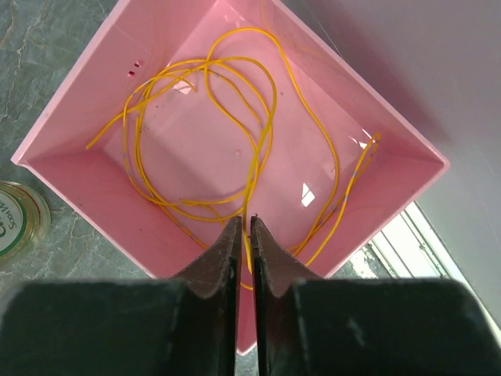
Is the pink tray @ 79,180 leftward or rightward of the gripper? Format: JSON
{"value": "left"}
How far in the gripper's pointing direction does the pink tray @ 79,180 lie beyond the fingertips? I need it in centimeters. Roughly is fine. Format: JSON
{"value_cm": 4}
